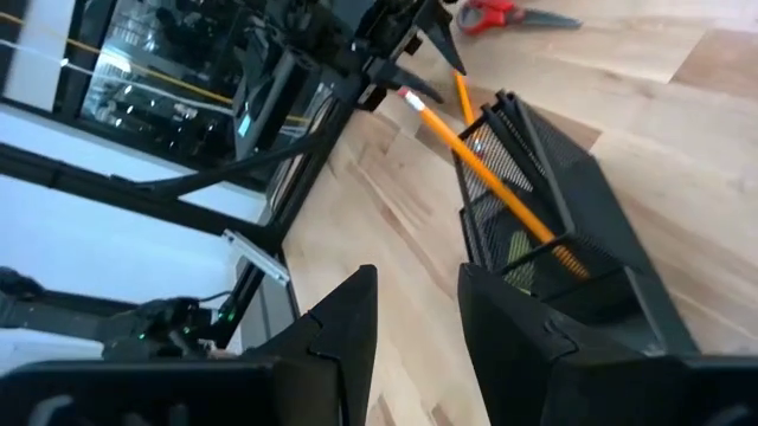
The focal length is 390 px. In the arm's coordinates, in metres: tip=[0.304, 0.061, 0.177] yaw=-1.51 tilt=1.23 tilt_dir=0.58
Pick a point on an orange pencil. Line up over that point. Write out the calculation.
Orange pencil: at (501, 191)
Going straight down, the gripper lands at: (699, 369)
Offset right in the image ≈ -0.039 m
Offset up in the image ≈ 0.104 m
Image right, in the arm's axes = (cos(yaw), sin(yaw)) = (cos(-1.51), sin(-1.51)) = (0.061, -0.998)
Image up, in the arm's axes = (-sin(yaw), cos(yaw)) = (0.998, 0.061)
Move = offset right * image right + offset up * image up = -0.039 * (0.061, -0.998) + 0.104 * (0.998, 0.061) = (0.101, 0.045) m
New position = tip + move = (0.304, 0.061) + (0.101, 0.045) = (0.405, 0.106) m
Distance to move = sqrt(0.101^2 + 0.045^2) = 0.111 m
Lined up already (within 0.02 m)? 0.111 >= 0.02, so no
